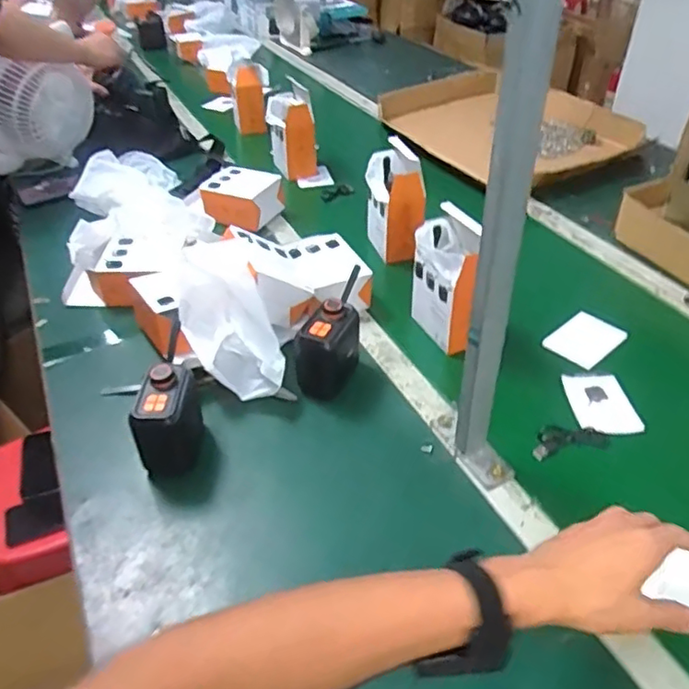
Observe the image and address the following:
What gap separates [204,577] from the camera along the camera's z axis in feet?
1.829

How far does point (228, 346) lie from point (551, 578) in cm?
43.1

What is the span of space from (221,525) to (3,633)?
1.947ft

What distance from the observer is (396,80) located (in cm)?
177.9

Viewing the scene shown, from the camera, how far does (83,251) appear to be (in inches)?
35.53

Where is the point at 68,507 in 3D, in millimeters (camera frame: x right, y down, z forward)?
(-279, 165, 613)

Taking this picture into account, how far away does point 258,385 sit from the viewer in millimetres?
703

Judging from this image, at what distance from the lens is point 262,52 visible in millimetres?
1786

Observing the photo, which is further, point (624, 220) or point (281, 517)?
point (624, 220)

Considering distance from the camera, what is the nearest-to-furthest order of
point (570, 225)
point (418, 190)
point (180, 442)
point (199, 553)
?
point (199, 553) < point (180, 442) < point (418, 190) < point (570, 225)

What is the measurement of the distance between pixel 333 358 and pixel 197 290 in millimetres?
181

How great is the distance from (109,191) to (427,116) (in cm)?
77.8

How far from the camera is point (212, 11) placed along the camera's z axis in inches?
78.80

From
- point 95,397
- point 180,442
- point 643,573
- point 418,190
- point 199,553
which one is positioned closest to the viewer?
point 643,573

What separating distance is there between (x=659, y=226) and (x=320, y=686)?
2.824 ft

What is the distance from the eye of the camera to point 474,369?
58.6cm

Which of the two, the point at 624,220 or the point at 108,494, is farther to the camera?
the point at 624,220

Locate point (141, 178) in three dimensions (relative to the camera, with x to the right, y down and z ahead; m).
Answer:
(-0.354, -0.290, 1.056)

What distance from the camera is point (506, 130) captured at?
0.448 meters

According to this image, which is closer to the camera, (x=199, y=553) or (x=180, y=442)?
(x=199, y=553)

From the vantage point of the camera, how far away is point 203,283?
0.716 meters

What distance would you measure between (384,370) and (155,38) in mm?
1680

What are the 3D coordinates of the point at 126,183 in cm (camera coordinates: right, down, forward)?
(-37.6, -27.7, 104.4)
